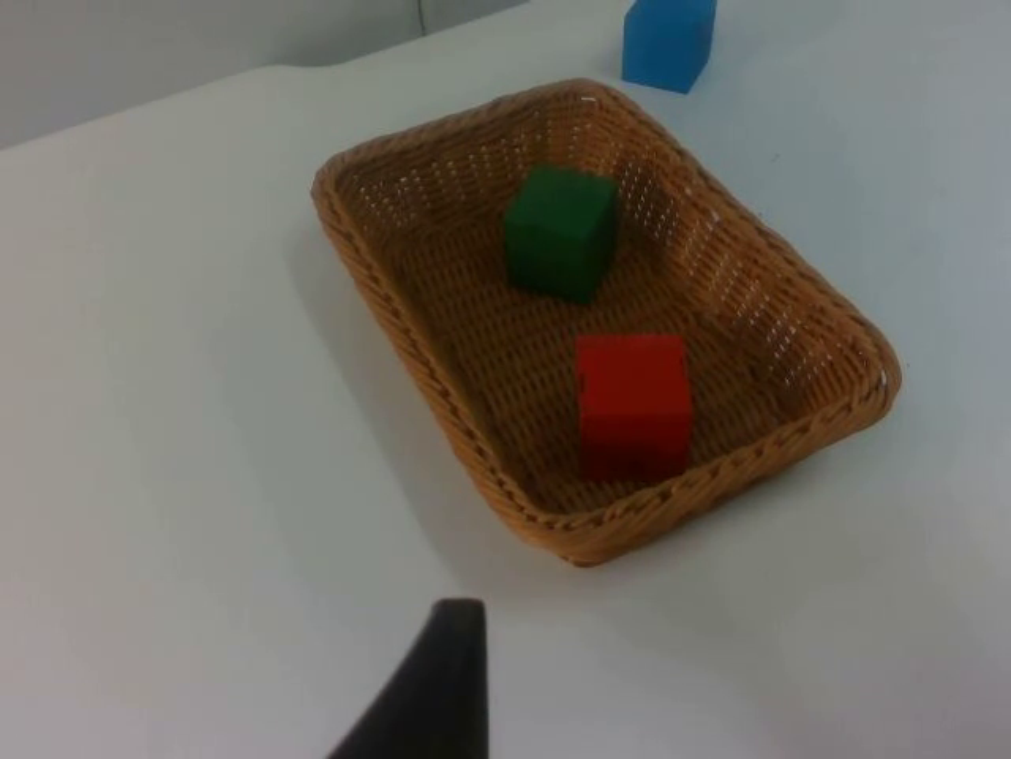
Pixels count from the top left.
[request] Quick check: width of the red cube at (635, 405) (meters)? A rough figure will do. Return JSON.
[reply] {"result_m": 0.05}
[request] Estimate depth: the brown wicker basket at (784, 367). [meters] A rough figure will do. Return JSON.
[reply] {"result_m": 0.48}
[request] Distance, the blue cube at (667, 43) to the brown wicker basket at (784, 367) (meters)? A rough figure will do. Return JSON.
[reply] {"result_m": 0.28}
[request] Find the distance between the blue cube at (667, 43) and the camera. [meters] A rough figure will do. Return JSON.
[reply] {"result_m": 0.66}
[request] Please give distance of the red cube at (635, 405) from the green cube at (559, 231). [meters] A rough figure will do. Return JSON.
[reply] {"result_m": 0.12}
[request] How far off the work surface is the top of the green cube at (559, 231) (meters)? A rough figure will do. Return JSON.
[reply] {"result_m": 0.06}
